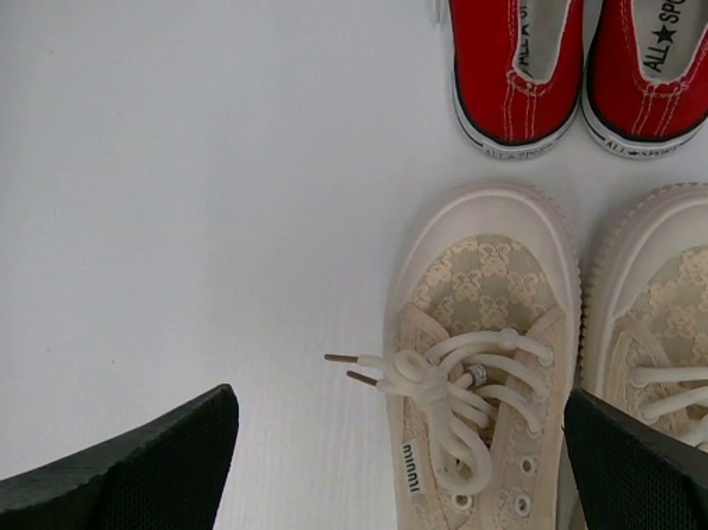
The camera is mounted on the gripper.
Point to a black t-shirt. Black t-shirt not visible
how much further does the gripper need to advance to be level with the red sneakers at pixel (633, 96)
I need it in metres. 0.137 m
